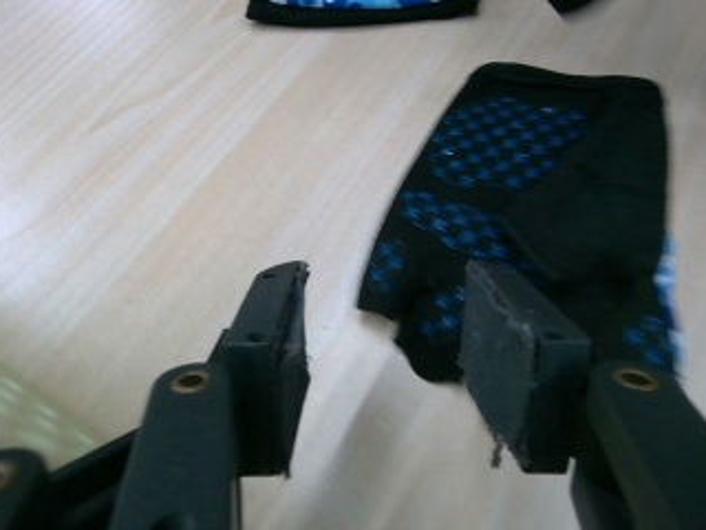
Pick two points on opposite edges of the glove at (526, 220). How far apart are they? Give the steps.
True size ~ 8.3 cm
Edges: (381, 226), (663, 215)
Size in pixels = sqrt((663 - 381)**2 + (226 - 215)**2) = 282 px
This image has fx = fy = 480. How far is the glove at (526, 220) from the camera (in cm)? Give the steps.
Depth = focal length * true size / size in pixels = 480 * 8.3 / 282 = 14.1 cm
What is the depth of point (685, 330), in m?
0.136
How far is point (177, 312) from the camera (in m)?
0.161
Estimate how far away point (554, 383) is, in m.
0.070
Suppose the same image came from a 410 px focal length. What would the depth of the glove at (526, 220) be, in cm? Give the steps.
Depth = focal length * true size / size in pixels = 410 * 8.3 / 282 = 12.1 cm
